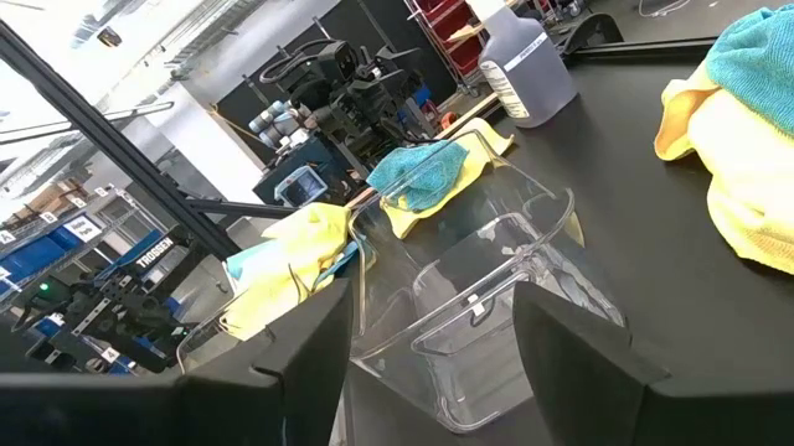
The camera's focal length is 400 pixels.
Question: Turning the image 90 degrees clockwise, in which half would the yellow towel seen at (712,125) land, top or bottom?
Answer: bottom

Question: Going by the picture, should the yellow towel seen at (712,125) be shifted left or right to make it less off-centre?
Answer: left

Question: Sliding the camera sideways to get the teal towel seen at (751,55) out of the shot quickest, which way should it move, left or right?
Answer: left

